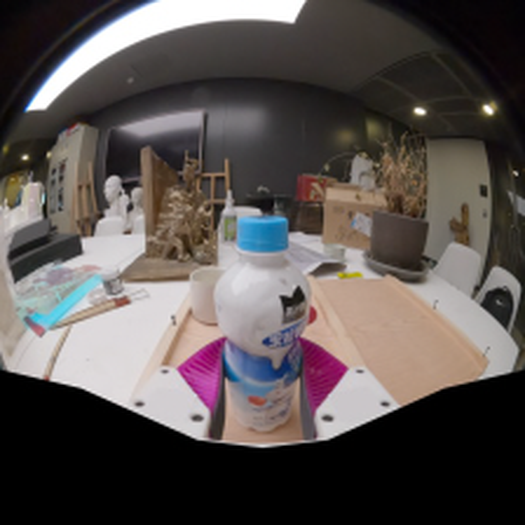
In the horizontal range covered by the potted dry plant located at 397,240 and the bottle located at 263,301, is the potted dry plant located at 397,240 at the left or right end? right
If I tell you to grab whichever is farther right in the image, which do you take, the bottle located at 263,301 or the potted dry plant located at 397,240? the potted dry plant
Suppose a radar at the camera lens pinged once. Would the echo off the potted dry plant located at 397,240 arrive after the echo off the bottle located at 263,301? yes
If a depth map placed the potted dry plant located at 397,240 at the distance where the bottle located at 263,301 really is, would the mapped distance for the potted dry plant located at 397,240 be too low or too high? too low
